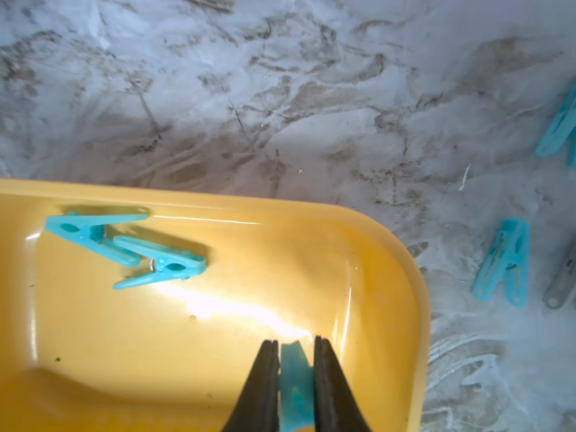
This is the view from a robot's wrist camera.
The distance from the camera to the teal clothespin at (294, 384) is eight centimetres.
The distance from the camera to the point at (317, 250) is sixteen centimetres.
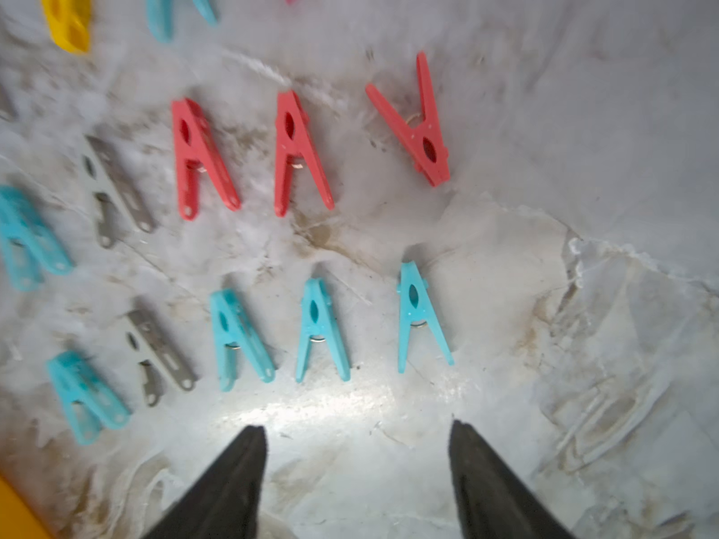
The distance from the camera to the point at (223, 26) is fifteen centimetres.
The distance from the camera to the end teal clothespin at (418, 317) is sixteen centimetres.
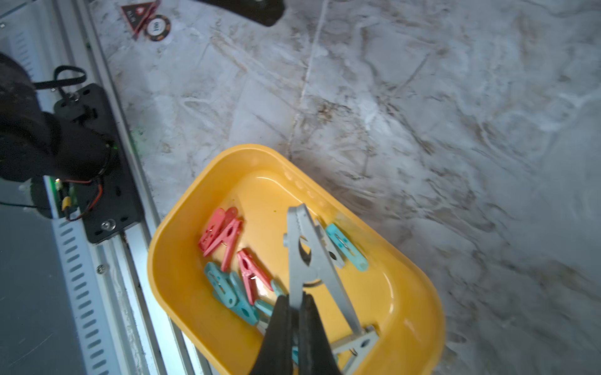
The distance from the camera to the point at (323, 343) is seven centimetres.
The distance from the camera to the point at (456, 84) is twenty-six centimetres.
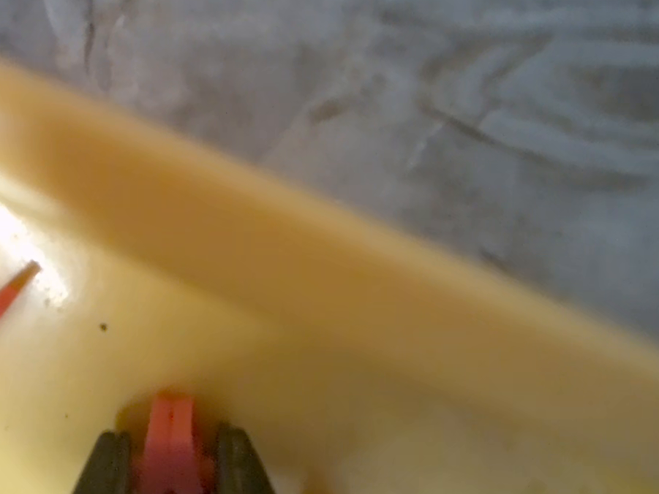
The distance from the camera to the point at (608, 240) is eleven centimetres.
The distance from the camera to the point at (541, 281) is eleven centimetres.
